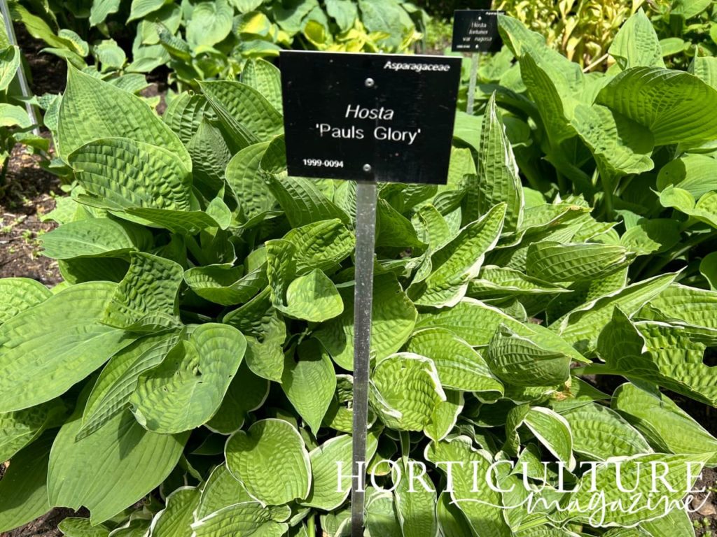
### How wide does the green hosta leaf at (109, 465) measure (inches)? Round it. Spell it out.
five inches

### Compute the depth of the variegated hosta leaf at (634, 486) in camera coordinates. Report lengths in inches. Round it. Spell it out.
thirty-two inches

